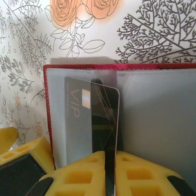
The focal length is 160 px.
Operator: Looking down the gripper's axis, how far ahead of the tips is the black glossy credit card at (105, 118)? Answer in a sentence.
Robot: Moving straight along its axis, the tool tip reaches the level of the black glossy credit card at (105, 118) after 1.2 centimetres.
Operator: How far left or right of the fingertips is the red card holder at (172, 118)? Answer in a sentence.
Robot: To be in line with the red card holder at (172, 118), the fingertips should slide 2.9 centimetres to the right.
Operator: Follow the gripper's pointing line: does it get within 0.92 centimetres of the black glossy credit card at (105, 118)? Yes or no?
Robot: no
